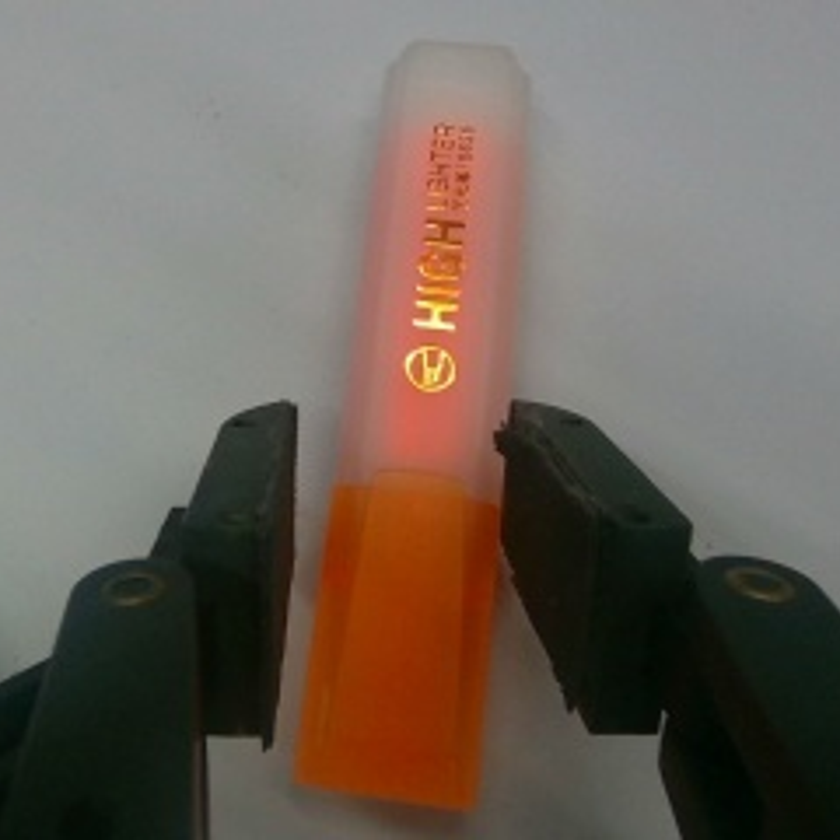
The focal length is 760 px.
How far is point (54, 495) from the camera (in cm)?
11.8
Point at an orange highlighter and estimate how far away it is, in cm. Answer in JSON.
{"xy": [400, 645], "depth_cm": 9.4}
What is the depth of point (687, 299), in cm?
12.3
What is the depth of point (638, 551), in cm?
7.0
